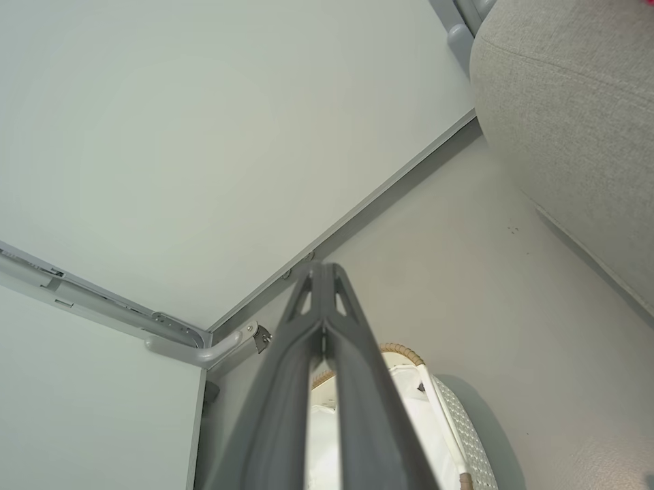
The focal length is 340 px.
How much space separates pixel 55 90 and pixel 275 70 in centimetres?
38.5

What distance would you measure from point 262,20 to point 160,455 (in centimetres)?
86.5

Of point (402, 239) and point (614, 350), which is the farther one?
point (402, 239)

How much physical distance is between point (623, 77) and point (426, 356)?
18.20 inches

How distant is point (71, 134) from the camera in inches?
23.34

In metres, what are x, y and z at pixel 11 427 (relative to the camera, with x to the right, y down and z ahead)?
(-0.536, 0.312, 0.520)

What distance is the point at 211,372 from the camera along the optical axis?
39.30 inches

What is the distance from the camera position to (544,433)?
41.2cm

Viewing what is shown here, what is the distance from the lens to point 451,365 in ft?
1.75

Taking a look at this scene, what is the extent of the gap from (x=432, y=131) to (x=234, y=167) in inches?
16.52

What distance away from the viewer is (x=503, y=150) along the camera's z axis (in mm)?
414

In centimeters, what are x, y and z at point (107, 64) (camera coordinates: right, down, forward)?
(-37.2, -30.6, 53.7)

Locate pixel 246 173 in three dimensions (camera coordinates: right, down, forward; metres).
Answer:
(-0.170, -0.153, 0.703)

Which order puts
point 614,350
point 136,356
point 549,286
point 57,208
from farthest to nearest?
point 136,356 → point 57,208 → point 549,286 → point 614,350

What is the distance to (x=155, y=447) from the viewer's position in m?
0.68

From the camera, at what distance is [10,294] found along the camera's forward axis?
635 millimetres

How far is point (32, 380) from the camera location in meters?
0.58

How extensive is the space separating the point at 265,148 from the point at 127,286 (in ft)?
1.73

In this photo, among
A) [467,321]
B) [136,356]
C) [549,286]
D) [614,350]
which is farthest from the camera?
[136,356]

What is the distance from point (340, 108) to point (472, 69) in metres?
0.30

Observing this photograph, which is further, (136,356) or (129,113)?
(136,356)

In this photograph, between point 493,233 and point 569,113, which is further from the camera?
point 493,233

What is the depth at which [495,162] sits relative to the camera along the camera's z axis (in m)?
0.67
